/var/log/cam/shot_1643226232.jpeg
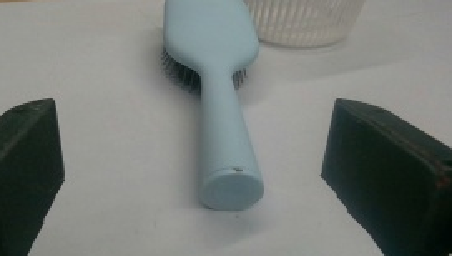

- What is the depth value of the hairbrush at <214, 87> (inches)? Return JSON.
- {"value_in": 8.9}
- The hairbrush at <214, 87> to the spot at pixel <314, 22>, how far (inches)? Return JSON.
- {"value_in": 6.3}
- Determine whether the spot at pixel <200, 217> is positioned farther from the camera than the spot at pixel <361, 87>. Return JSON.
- {"value": false}
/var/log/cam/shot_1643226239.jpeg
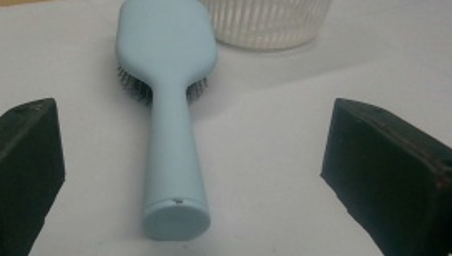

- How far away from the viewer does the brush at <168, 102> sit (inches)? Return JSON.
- {"value_in": 8.2}
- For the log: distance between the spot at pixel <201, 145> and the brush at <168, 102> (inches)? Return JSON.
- {"value_in": 1.5}
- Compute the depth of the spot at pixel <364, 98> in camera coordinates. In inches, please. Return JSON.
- {"value_in": 11.9}
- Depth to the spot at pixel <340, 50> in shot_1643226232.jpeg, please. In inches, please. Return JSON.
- {"value_in": 14.7}
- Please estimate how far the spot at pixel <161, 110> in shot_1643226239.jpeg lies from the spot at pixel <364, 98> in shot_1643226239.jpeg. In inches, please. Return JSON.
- {"value_in": 7.0}
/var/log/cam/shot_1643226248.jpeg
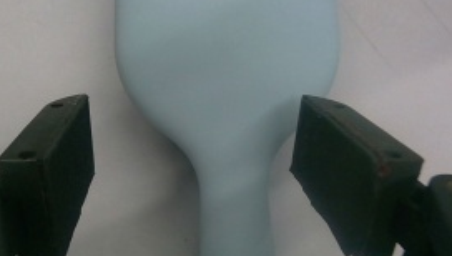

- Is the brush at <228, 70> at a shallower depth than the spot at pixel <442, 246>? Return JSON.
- {"value": false}
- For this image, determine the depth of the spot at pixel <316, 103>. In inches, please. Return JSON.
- {"value_in": 3.9}
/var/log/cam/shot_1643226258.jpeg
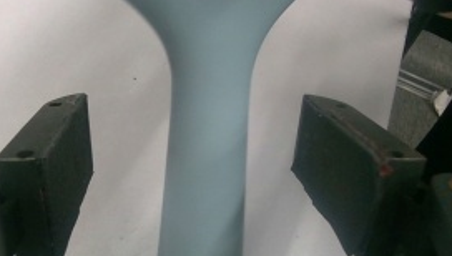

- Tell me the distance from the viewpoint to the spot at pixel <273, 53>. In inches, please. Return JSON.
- {"value_in": 9.3}
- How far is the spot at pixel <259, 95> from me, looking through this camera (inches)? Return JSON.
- {"value_in": 8.5}
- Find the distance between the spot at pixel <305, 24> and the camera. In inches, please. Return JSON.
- {"value_in": 10.3}
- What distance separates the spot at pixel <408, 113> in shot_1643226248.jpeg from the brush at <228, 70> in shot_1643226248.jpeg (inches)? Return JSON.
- {"value_in": 3.2}
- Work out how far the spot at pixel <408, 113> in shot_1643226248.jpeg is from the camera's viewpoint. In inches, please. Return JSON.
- {"value_in": 5.9}
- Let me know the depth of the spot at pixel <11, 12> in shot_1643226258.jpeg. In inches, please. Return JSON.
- {"value_in": 7.9}
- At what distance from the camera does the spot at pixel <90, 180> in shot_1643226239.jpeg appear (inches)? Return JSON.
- {"value_in": 7.4}
